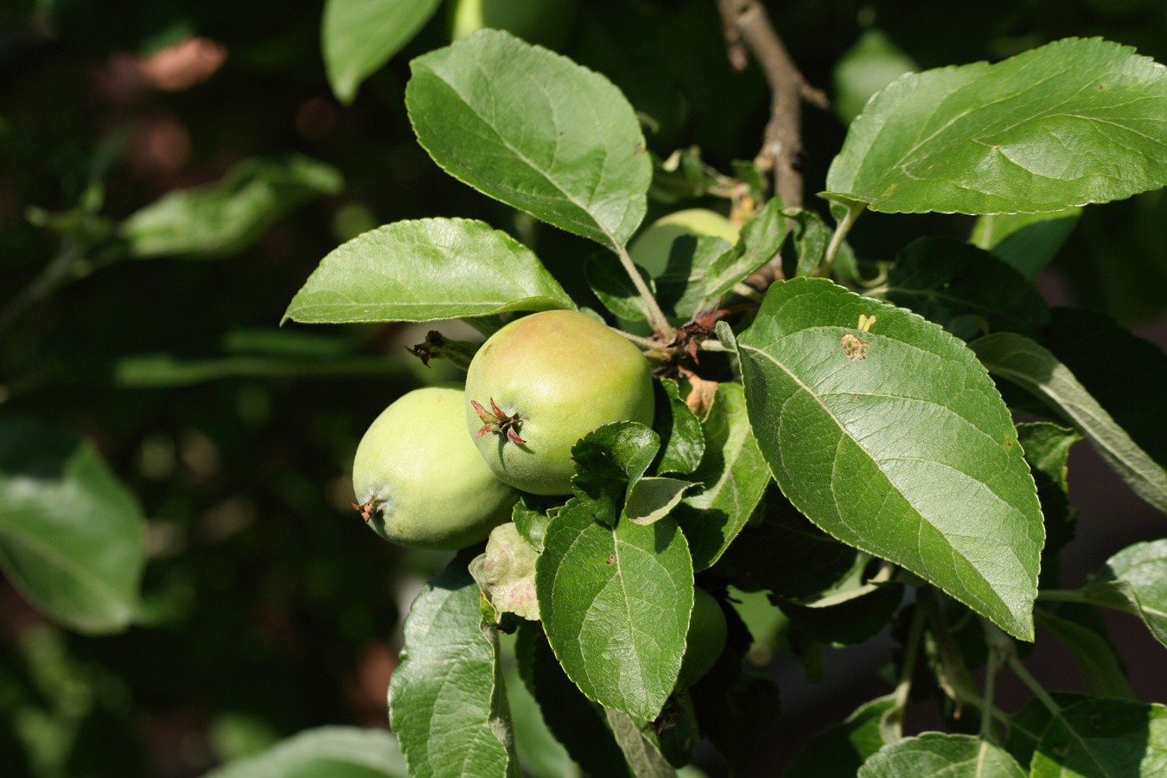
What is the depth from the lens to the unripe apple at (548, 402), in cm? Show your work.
Edges: (465, 402), (654, 402)
Real span across the line of sight ≈ 3.7 cm
Apparent span = 654 - 465 = 189 px
Focal length ≈ 4100 px
Depth = focal length · real span / apparent span = 4100 · 3.7 / 189 = 80.3 cm
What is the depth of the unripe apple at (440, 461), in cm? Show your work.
Edges: (354, 492), (519, 493)
Real span across the line of sight ≈ 3.3 cm
Apparent span = √((519 - 354)² + (493 - 492)²) = 165 px
Depth = focal length · real span / apparent span = 4100 · 3.3 / 165 = 82.0 cm
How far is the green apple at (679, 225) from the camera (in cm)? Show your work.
Edges: (633, 261), (731, 220)
Real span across the line of sight ≈ 2.3 cm
Apparent span = √((731 - 633)² + (261 - 220)²) = 106 px
Depth = focal length · real span / apparent span = 4100 · 2.3 / 106 = 89.0 cm
